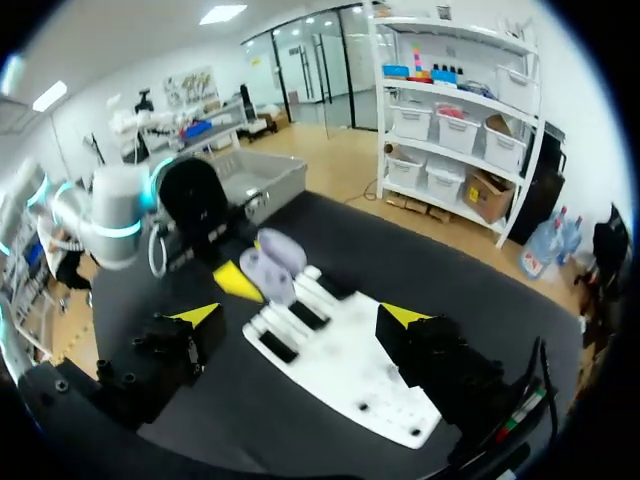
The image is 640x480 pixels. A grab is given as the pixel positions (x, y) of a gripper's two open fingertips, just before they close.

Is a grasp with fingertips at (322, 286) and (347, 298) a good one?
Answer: No

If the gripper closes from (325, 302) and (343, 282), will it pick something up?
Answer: Yes

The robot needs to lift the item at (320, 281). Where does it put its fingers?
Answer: [[313, 279], [358, 305]]

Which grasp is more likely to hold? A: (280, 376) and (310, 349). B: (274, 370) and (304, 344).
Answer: B

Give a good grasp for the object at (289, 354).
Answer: [[268, 360], [289, 338]]

